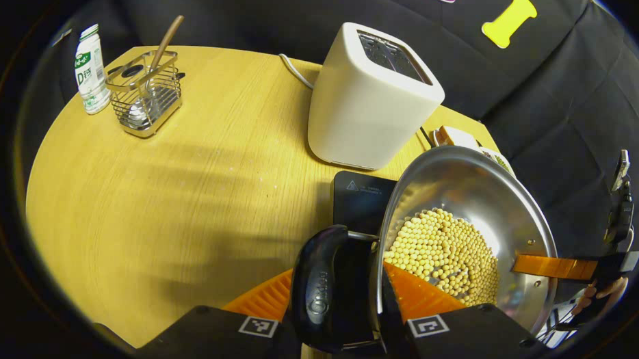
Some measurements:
Q1. How much farther into the scene does the spot at [416, 140] lie than the spot at [198, 257]?
[A] 10 centimetres
[B] 20 centimetres
A1. [B] 20 centimetres

Q2. How much farther into the scene does the spot at [281, 91] lie than the spot at [503, 208]?
[A] 30 centimetres
[B] 10 centimetres
[C] 53 centimetres
[D] 17 centimetres
A2. [D] 17 centimetres

Q3. How much farther into the scene does the spot at [248, 92] lie than the spot at [361, 108]?
[A] 13 centimetres
[B] 26 centimetres
A3. [A] 13 centimetres

Q4. Estimate depth: the spot at [426, 20].
[A] 17 centimetres
[B] 80 centimetres
[C] 37 centimetres
[D] 173 centimetres
A4. [C] 37 centimetres

